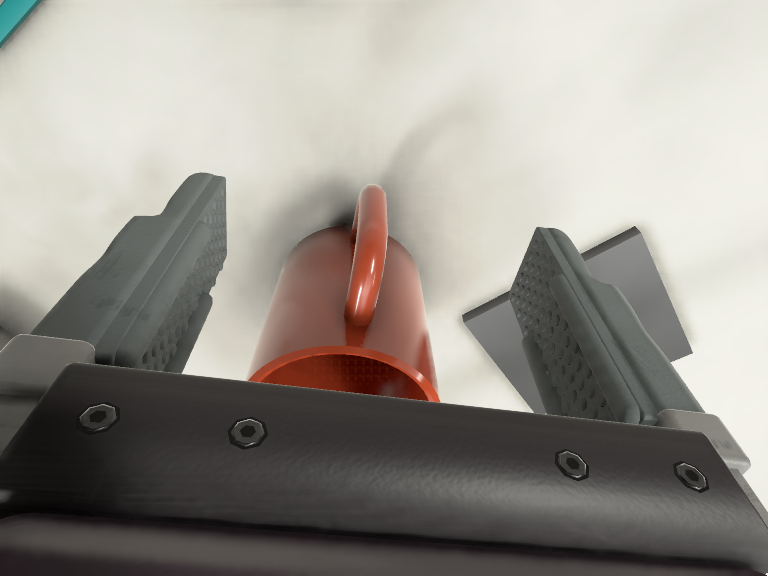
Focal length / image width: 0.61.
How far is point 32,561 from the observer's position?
44 mm

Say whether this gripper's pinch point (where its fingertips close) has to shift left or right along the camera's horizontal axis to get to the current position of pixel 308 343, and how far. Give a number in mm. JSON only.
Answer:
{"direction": "left", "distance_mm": 25}

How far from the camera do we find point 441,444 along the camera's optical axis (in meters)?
0.064

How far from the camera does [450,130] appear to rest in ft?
0.695

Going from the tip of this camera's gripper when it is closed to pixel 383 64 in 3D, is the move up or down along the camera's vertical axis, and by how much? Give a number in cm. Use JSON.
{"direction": "up", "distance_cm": 7.6}

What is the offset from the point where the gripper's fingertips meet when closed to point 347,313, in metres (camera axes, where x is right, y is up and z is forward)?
(-0.012, -0.024, 0.021)

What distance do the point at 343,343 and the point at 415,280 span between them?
7.6cm

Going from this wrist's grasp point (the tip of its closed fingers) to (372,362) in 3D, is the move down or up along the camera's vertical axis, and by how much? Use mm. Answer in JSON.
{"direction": "down", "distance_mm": 56}

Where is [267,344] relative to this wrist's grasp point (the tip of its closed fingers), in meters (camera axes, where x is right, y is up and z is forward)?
(-0.043, -0.037, 0.029)

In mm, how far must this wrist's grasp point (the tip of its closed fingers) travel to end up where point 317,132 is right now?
85

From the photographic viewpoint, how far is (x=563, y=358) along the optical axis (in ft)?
0.402

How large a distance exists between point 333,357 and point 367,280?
0.364ft

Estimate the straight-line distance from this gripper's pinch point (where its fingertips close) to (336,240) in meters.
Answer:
0.077

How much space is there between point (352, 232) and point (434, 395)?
3.34 inches

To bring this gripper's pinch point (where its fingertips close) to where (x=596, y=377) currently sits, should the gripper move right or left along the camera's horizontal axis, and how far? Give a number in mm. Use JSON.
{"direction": "right", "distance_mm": 47}

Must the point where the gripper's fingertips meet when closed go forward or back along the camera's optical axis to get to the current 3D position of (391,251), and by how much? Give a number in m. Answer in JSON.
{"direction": "forward", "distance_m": 0.078}

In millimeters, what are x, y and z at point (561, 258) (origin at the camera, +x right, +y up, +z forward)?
(50, 8, 135)

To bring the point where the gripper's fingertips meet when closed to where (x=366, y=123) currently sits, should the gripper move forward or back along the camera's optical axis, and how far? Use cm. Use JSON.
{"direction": "forward", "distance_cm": 5.7}

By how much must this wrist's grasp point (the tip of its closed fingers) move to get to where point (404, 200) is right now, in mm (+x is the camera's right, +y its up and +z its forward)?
(11, 27, 79)

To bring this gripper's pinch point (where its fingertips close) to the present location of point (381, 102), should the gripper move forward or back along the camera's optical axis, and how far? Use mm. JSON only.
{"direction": "forward", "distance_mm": 52}
